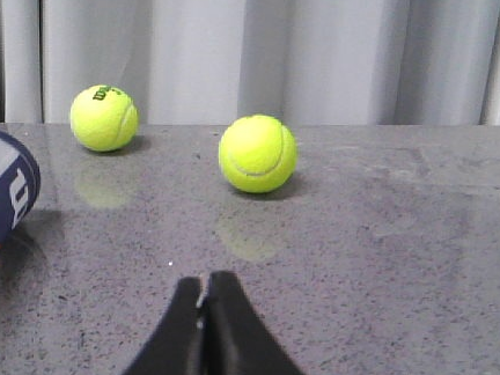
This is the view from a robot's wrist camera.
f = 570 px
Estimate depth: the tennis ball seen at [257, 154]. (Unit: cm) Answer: I'd estimate 45.6 cm.
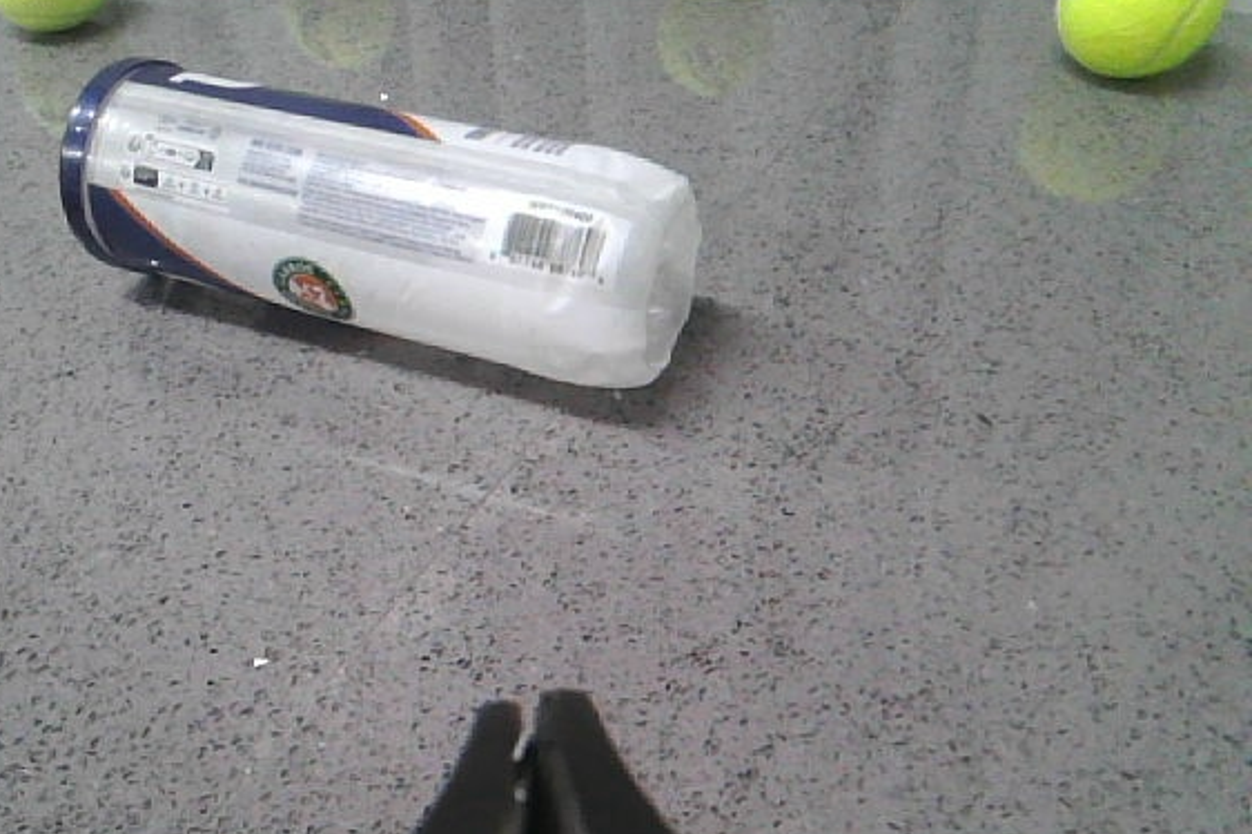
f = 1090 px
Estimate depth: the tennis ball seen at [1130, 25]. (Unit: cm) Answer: I'd estimate 47.3 cm.
